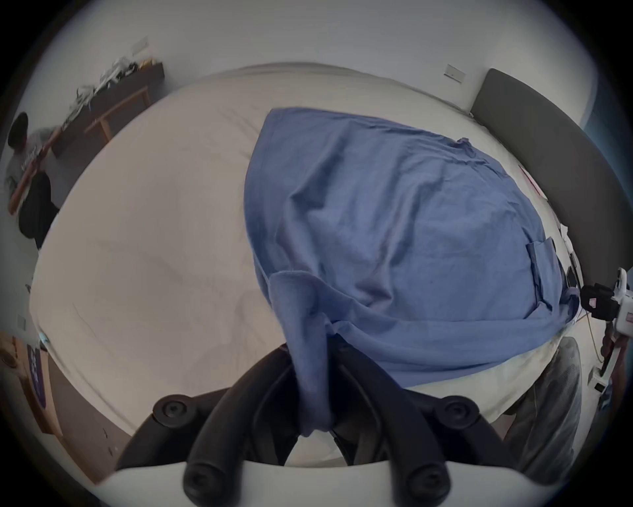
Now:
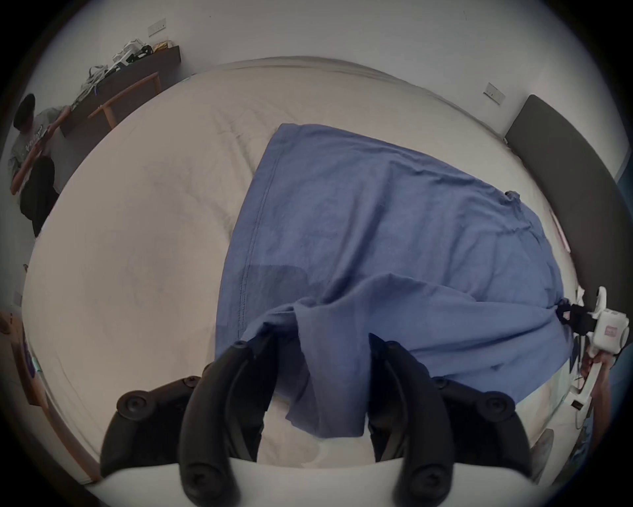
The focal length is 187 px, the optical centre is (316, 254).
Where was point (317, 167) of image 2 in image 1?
[300, 127]
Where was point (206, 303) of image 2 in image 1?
[235, 190]
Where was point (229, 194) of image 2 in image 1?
[244, 144]
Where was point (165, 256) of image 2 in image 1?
[201, 176]
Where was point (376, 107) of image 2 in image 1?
[341, 94]
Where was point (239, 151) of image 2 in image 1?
[245, 125]
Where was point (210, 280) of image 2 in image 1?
[237, 179]
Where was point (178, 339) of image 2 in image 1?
[212, 213]
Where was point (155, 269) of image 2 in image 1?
[193, 184]
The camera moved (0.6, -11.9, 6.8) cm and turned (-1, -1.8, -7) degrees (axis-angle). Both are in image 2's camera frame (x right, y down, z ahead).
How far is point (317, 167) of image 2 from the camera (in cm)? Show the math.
In image 1: (300, 127)
Lens distortion: too large to triangulate
Depth by eye ≈ 19.2 cm
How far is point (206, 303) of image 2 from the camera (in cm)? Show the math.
In image 1: (235, 190)
Lens distortion: too large to triangulate
Depth by eye ≈ 11.8 cm
